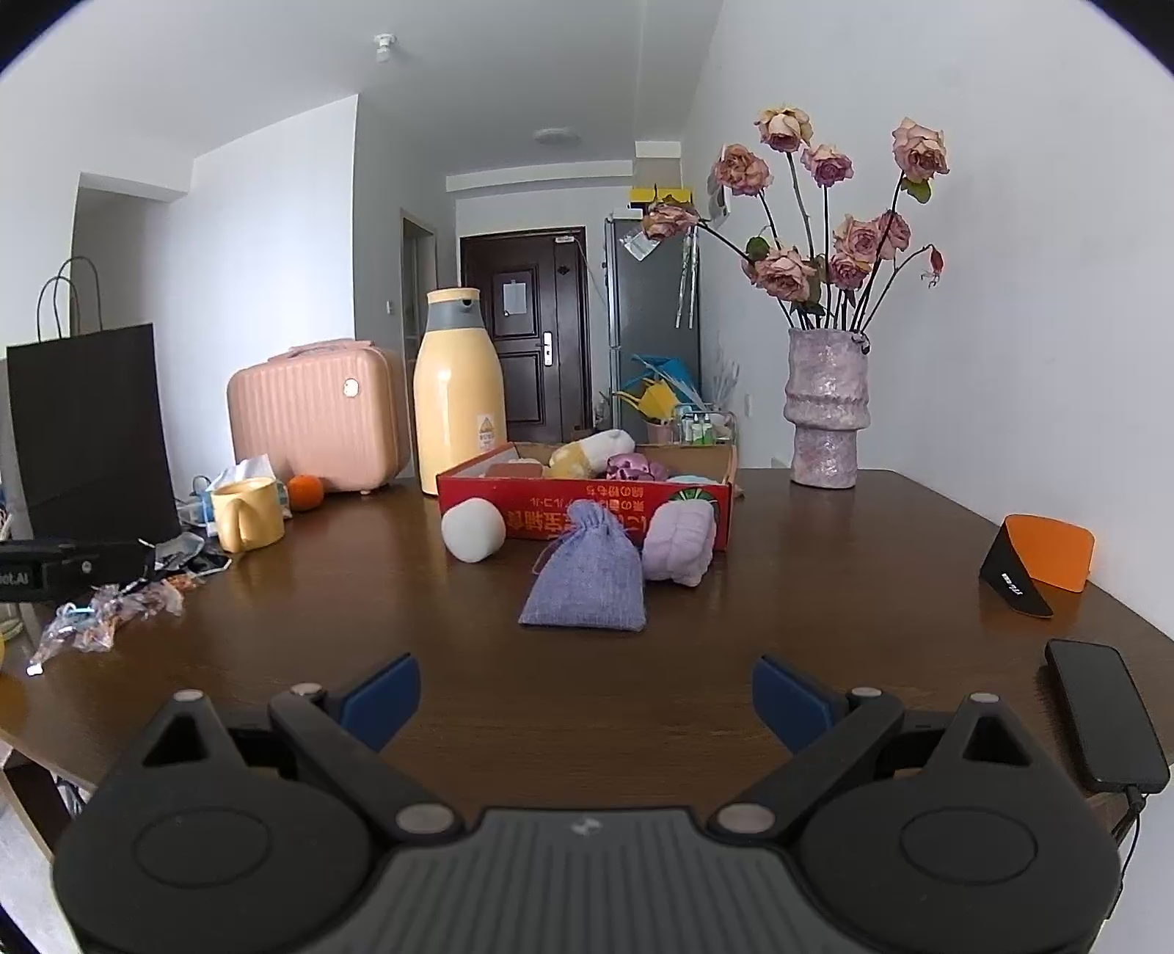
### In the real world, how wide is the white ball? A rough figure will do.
Approximately 7 centimetres.

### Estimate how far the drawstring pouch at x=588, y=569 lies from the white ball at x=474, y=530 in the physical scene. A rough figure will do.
Approximately 15 centimetres.

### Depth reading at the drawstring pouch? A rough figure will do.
43 centimetres or so.

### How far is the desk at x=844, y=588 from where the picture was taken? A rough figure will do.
It's 45 centimetres away.

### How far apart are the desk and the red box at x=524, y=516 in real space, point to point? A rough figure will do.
It's about 34 centimetres.

